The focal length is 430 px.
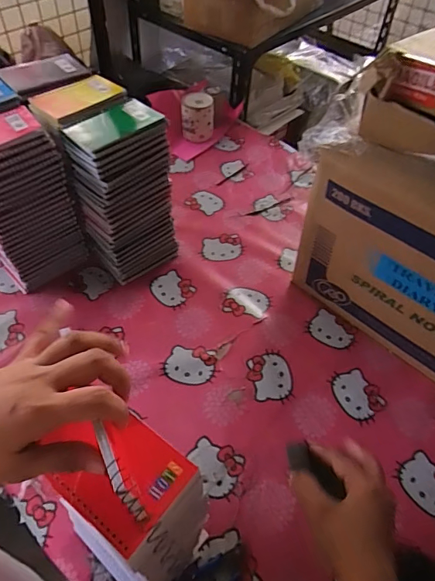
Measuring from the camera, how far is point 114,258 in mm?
761

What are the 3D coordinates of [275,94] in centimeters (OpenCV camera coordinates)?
(18.3, -62.0, 136.3)

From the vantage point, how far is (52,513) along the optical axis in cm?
56.2

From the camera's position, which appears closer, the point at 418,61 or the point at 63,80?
the point at 418,61

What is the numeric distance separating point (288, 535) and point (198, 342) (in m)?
0.317

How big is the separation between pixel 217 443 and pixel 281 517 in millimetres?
130

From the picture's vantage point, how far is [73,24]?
126.6 centimetres

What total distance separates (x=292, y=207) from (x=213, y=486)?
23.97 inches

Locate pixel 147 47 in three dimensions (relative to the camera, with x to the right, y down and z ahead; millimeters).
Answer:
(-268, -927, 1642)

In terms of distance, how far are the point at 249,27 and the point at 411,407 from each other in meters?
0.962

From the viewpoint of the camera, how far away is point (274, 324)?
75.9 cm

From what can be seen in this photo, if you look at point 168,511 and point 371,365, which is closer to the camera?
point 168,511

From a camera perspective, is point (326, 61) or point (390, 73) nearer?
point (390, 73)

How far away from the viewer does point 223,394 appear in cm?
67.7

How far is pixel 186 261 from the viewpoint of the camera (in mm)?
855

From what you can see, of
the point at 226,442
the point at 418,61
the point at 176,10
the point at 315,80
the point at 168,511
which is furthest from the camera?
the point at 315,80

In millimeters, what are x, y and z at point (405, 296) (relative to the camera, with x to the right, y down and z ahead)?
(276, 9, 630)

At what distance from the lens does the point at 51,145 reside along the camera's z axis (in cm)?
63.5

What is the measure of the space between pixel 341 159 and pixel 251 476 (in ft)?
1.477

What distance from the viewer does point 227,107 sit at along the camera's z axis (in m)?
1.162

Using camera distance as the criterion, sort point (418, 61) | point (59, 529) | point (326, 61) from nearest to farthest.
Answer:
1. point (418, 61)
2. point (59, 529)
3. point (326, 61)

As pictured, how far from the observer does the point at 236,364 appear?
0.708 meters

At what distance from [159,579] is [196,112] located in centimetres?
95.8
